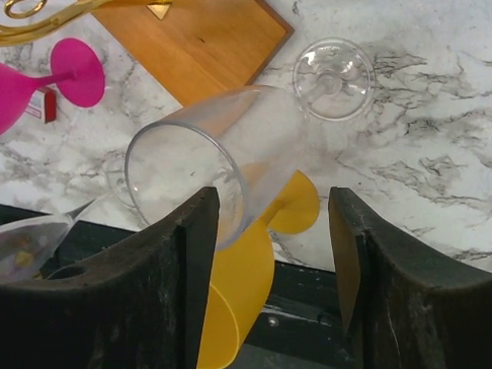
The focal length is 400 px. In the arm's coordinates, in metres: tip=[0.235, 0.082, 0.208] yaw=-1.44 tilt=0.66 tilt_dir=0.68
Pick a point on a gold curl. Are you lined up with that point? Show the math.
Gold curl: at (9, 35)
Spot straight below the gripper: (273, 193)
Gap right in the image ~ -0.195 m
Gap up in the image ~ 0.051 m
Image right, in the arm's axes = (cos(yaw), sin(yaw)) = (cos(-1.44), sin(-1.44)) = (0.130, -0.991)
Image up, in the arm's axes = (-sin(yaw), cos(yaw)) = (0.991, 0.130)
Move = gap right * image right + gap up * image up = -0.195 * (0.130, -0.991) + 0.051 * (0.991, 0.130) = (0.025, 0.200) m
Goal = tip + move = (0.235, 0.082) + (0.025, 0.200) = (0.260, 0.282) m
Length of the move = sqrt(0.025**2 + 0.200**2) = 0.202 m
Lined up (within 0.02 m)? 0.202 >= 0.02, so no
